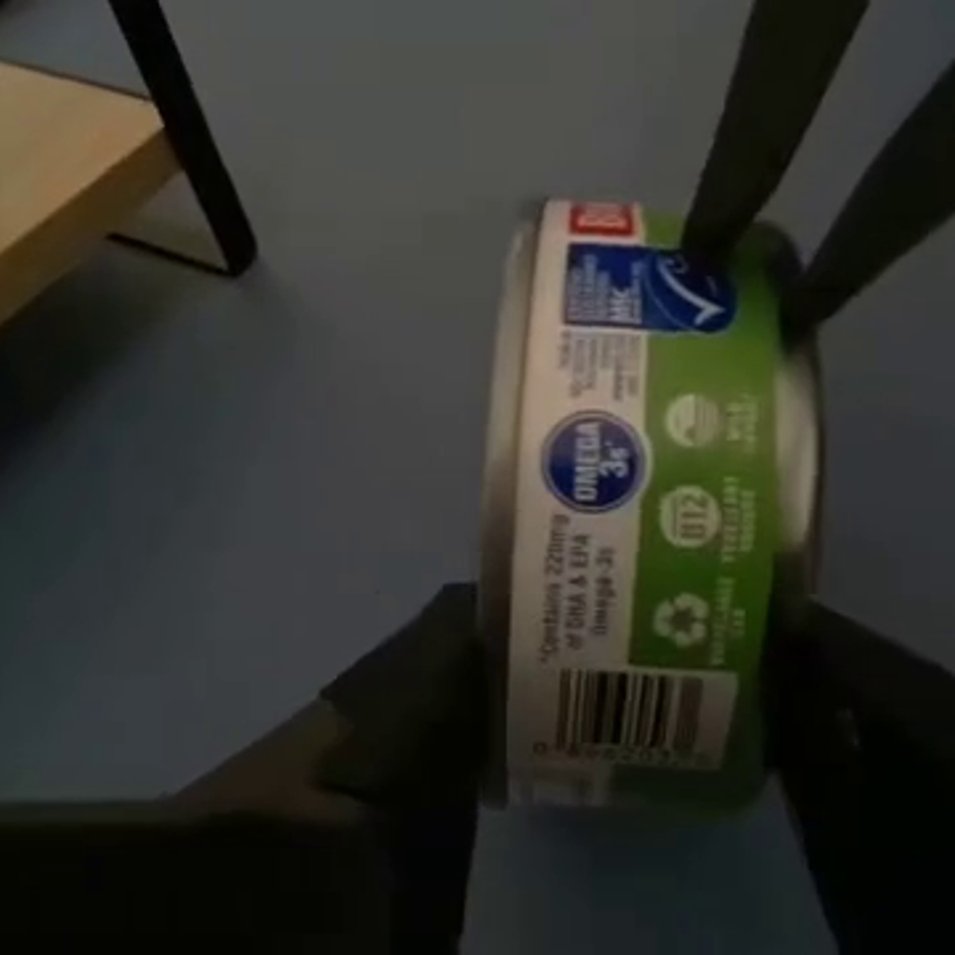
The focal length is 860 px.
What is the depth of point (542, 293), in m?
0.094
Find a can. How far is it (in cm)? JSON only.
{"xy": [651, 460], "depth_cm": 8.9}
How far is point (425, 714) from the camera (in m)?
0.073
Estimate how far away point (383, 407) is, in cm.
20.1
